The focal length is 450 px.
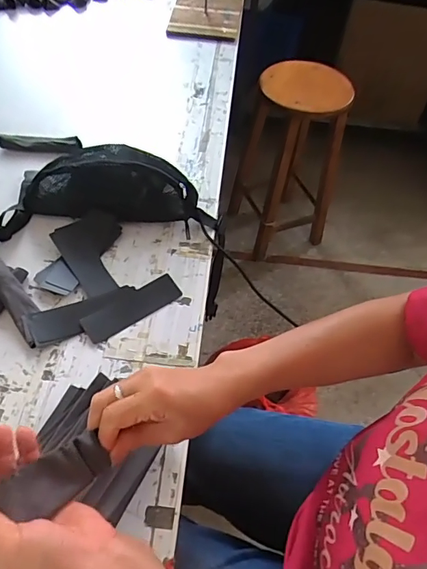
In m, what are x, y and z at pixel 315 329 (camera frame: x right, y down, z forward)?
(0.104, 0.046, 0.455)

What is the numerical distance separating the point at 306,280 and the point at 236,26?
0.887 meters

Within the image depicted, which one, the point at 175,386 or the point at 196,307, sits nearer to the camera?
the point at 175,386

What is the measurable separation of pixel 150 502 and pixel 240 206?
1460 millimetres

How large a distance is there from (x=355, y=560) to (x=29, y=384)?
44.0cm

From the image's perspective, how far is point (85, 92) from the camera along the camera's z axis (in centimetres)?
128.9

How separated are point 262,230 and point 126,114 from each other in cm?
63.5

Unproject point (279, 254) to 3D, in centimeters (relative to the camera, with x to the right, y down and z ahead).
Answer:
(25.7, -11.6, 174.1)

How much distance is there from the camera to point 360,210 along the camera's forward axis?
1770 millimetres

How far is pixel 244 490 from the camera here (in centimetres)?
59.7

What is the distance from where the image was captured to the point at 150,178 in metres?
0.732

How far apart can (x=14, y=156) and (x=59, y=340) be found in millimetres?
416

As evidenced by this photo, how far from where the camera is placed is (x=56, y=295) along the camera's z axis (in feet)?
2.165

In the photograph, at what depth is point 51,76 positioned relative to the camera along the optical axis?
4.050 ft

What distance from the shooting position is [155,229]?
2.500 ft

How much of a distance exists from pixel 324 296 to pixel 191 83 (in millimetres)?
932

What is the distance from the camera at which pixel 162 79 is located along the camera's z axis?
1.177 meters

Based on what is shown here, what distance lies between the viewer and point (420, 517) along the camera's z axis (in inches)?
11.06

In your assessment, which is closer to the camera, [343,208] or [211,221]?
[211,221]

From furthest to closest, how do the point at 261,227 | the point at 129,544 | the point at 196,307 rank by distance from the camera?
the point at 261,227, the point at 196,307, the point at 129,544

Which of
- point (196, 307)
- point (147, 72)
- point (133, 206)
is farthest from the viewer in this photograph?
point (147, 72)

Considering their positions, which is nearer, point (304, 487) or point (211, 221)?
point (304, 487)

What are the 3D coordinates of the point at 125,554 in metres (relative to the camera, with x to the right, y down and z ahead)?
(-0.065, 0.198, 0.328)
